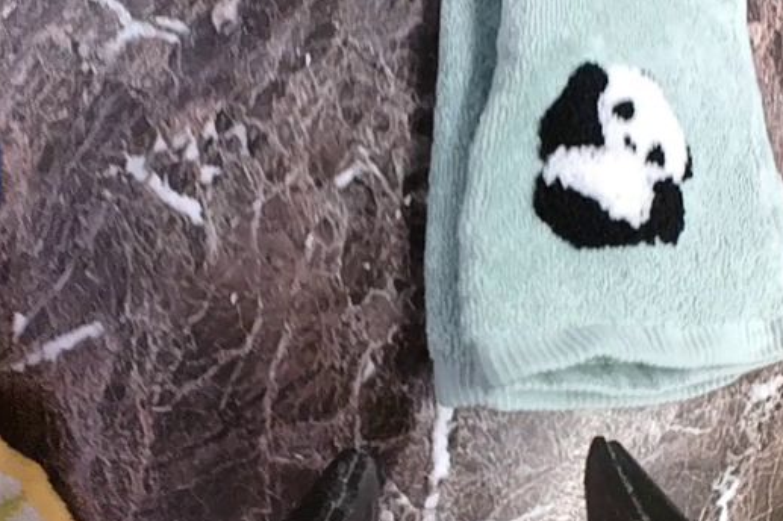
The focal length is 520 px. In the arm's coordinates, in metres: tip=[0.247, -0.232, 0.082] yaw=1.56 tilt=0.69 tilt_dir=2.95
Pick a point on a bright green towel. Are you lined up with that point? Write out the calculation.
Bright green towel: at (615, 267)
Where the gripper would land, going straight down: (452, 417)
Error right in the picture ≈ 0.047 m
Error up in the picture ≈ 0.046 m
Picture right, in the arm's axes = (cos(yaw), sin(yaw)) = (cos(1.56), sin(1.56)) = (0.011, 1.000)
Picture up, in the arm's axes = (-sin(yaw), cos(yaw)) = (-1.000, 0.011)
Move = error right × picture right + error up × picture up = 0.047 × (0.011, 1.000) + 0.046 × (-1.000, 0.011) = (-0.045, 0.048) m
Goal = tip + move = (0.247, -0.232) + (-0.045, 0.048) = (0.202, -0.184) m
Length of the move = √((-0.045)² + 0.048²) = 0.066 m
Lined up (within 0.02 m)? 0.066 ≥ 0.02, so no
